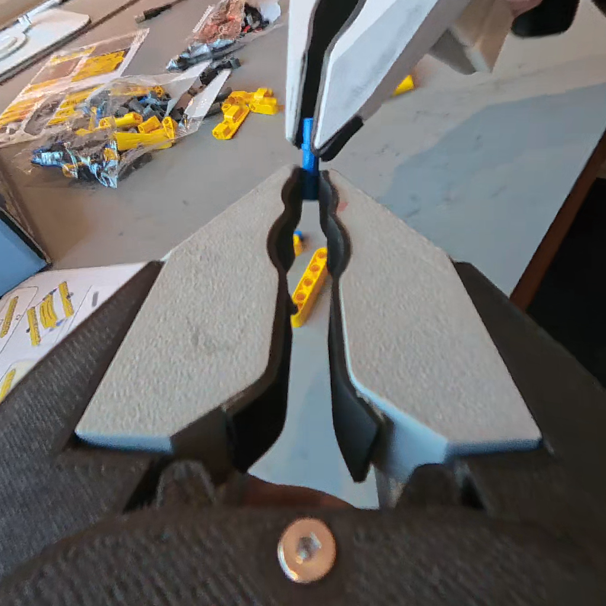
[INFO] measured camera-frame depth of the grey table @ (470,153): 24.4 cm
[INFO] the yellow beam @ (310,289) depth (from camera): 21.5 cm
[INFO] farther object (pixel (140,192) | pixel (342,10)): pixel (140,192)
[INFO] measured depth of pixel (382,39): 11.0 cm
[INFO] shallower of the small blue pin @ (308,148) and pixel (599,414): pixel (599,414)
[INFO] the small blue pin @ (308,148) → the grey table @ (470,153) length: 15.0 cm
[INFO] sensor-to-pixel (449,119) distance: 26.4 cm
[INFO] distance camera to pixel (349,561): 5.5 cm
